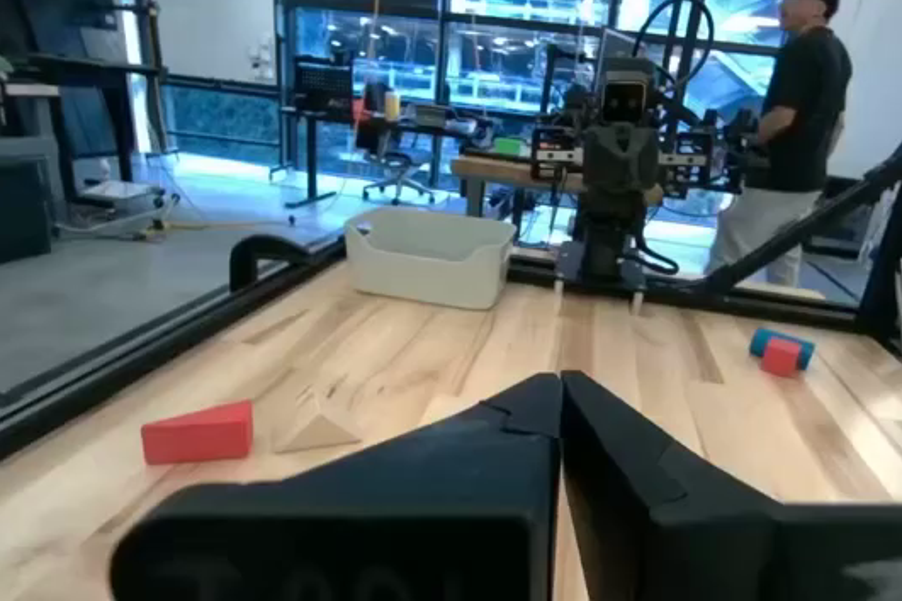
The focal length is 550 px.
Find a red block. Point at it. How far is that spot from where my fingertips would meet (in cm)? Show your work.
Where the fingertips would meet: at (556, 398), depth ≈ 11.0 cm
Red block: at (206, 433), depth ≈ 34.7 cm
Ahead = object depth - fingertip depth = 34.7 - 11.0 = 23.7 cm
Right of the fingertips ≈ -20.0 cm
Down from the fingertips ≈ 6.5 cm
Straight-line distance = √(ahead² + right² + down²) = √(23.7² + (-20.0)² + 6.5²) = 31.7 cm
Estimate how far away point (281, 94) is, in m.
4.199
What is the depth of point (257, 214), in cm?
376.1
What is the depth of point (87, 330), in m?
2.189
